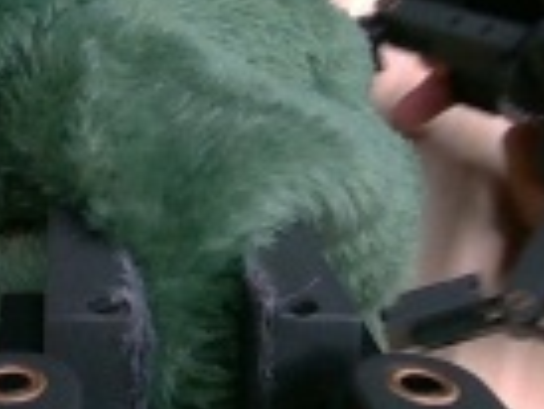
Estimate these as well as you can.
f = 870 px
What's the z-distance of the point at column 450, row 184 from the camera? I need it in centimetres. 34.9cm
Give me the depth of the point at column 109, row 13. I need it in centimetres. 10.2cm
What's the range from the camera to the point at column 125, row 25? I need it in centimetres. 10.0cm
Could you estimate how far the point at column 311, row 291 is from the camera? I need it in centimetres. 8.4cm
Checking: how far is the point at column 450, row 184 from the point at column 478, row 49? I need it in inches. 2.6in
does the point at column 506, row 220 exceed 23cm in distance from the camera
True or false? True
